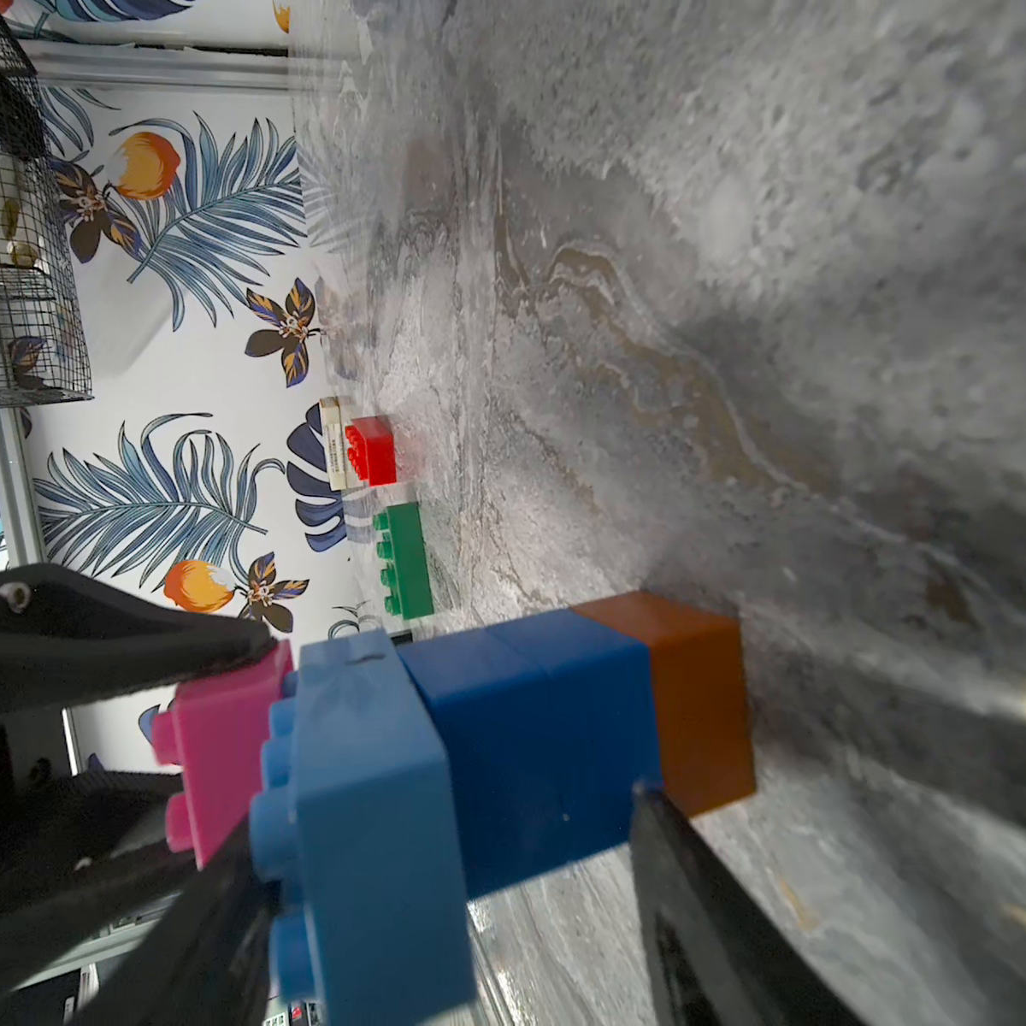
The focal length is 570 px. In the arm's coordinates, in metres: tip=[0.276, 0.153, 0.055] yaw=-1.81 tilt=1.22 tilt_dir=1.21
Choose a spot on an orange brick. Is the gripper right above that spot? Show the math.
Orange brick: at (701, 702)
Spot straight below the gripper: (729, 747)
Error right in the image ≈ 0.003 m
Error up in the image ≈ 0.014 m
Image right, in the arm's axes = (cos(yaw), sin(yaw)) = (cos(-1.81), sin(-1.81)) = (-0.237, -0.972)
Image up, in the arm's axes = (-sin(yaw), cos(yaw)) = (0.972, -0.237)
Move = error right × image right + error up × image up = 0.003 × (-0.237, -0.972) + 0.014 × (0.972, -0.237) = (0.013, -0.006) m
New position = tip + move = (0.276, 0.153) + (0.013, -0.006) = (0.289, 0.147) m
Length of the move = √(0.013² + (-0.006)²) = 0.014 m
Lined up (within 0.02 m)? 0.014 < 0.02, so yes
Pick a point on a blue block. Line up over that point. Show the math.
Blue block: at (523, 755)
Spot straight below the gripper: (729, 747)
Error right in the image ≈ 0.002 m
Error up in the image ≈ 0.013 m
Image right, in the arm's axes = (cos(yaw), sin(yaw)) = (cos(-1.81), sin(-1.81)) = (-0.237, -0.972)
Image up, in the arm's axes = (-sin(yaw), cos(yaw)) = (0.972, -0.237)
Move = error right × image right + error up × image up = 0.002 × (-0.237, -0.972) + 0.013 × (0.972, -0.237) = (0.012, -0.005) m
New position = tip + move = (0.276, 0.153) + (0.012, -0.005) = (0.288, 0.148) m
Length of the move = √(0.012² + (-0.005)²) = 0.013 m
Lined up before the move (within 0.02 m)? 0.013 < 0.02, so yes
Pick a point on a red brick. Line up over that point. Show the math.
Red brick: at (372, 450)
Spot straight below the gripper: (729, 747)
Error right in the image ≈ -0.303 m
Error up in the image ≈ -0.021 m, after correcting for the viewing angle (in raw pixels, the point is above the landing spot)
Image right, in the arm's axes = (cos(yaw), sin(yaw)) = (cos(-1.81), sin(-1.81)) = (-0.237, -0.972)
Image up, in the arm's axes = (-sin(yaw), cos(yaw)) = (0.972, -0.237)
Move = error right × image right + error up × image up = -0.303 × (-0.237, -0.972) + (-0.021) × (0.972, -0.237) = (0.051, 0.299) m
New position = tip + move = (0.276, 0.153) + (0.051, 0.299) = (0.327, 0.452) m
Length of the move = √(0.051² + 0.299²) = 0.303 m
Lined up before the move (within 0.02 m)? 0.303 ≥ 0.02, so no
